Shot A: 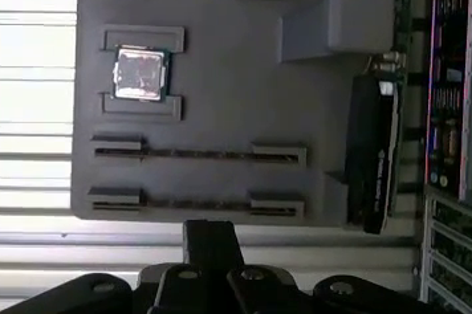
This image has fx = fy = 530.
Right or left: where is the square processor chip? left
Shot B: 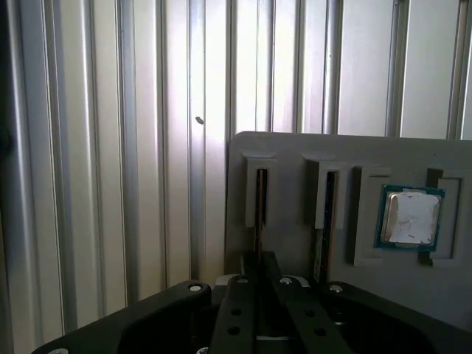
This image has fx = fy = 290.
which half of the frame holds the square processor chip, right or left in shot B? right
